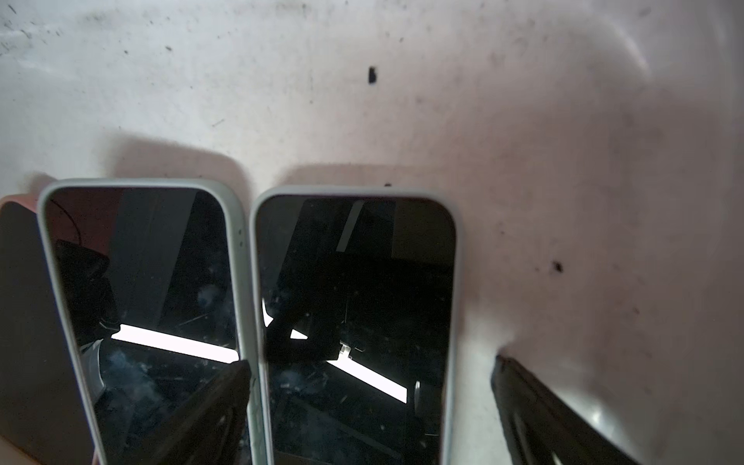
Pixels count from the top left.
Report fingertip-to-pale-cased black phone near (354, 282) range. Answer in a sentence.
The pale-cased black phone near (354, 282) lies roughly 1.3 inches from the fingertips.
